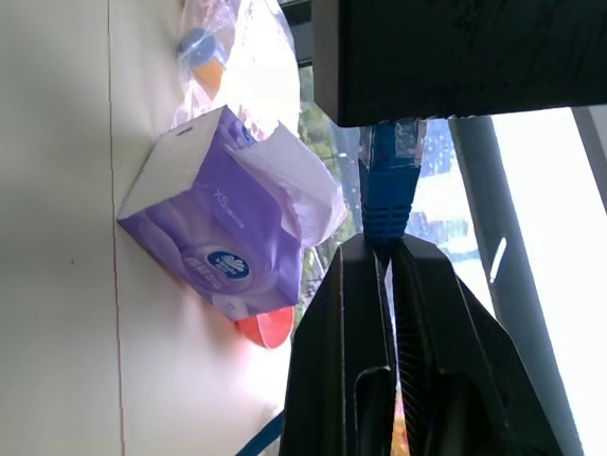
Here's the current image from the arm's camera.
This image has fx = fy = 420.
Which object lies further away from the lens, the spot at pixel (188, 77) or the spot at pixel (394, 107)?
spot at pixel (188, 77)
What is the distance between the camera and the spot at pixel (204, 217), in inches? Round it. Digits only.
9
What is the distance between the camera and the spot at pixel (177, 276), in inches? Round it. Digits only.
11
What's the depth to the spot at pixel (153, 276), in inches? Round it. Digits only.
10
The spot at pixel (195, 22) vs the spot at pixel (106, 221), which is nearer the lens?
spot at pixel (106, 221)
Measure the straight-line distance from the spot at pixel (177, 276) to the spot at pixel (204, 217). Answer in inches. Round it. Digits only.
2
